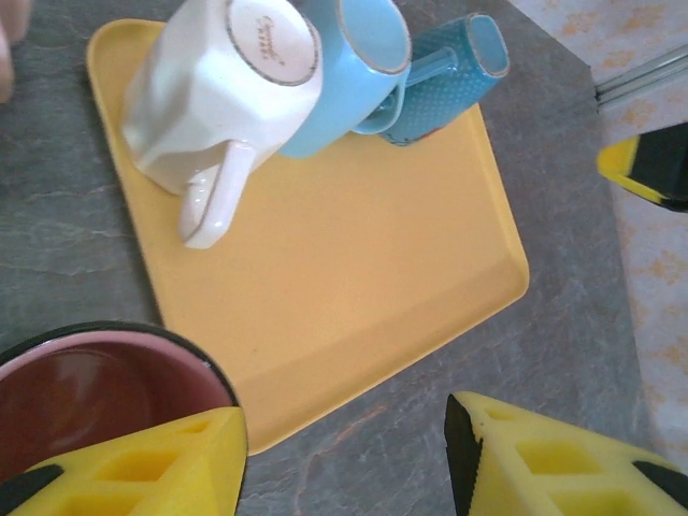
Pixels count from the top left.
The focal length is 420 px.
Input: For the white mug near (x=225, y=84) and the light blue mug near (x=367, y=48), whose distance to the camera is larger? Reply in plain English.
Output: The more distant is the light blue mug.
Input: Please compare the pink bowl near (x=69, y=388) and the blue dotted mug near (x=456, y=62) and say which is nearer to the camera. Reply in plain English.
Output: The pink bowl is closest.
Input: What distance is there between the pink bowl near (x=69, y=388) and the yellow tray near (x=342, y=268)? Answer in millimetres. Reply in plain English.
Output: 189 mm or so.
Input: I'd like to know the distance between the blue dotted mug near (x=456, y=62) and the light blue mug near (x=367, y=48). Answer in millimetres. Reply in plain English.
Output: I'd say 105 mm.
